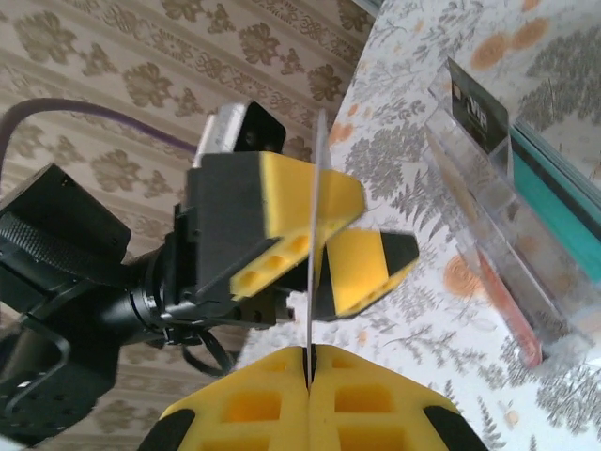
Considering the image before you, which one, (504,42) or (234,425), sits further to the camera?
(504,42)

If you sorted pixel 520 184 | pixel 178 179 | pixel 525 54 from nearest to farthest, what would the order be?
pixel 520 184 → pixel 525 54 → pixel 178 179

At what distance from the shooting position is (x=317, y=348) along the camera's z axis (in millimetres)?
88

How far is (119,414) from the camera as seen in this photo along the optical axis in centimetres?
65.5

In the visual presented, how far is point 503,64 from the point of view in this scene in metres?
0.361

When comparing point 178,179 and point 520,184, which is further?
point 178,179

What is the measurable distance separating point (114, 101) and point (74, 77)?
5.7 cm

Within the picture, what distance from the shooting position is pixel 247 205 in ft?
0.429

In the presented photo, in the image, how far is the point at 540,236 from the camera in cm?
20.9

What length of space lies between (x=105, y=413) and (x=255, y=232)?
27.56 inches

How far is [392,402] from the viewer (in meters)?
0.066

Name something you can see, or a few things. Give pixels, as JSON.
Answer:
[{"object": "thin credit card", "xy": [314, 234]}]

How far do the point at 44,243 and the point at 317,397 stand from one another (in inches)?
6.56

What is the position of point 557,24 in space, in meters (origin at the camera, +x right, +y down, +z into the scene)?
(0.228, -0.179, 0.325)

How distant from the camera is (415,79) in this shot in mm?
474

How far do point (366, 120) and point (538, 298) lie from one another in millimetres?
395

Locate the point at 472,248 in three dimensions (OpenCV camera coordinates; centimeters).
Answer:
(15.3, 2.1, 33.0)

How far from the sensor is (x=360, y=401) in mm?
71
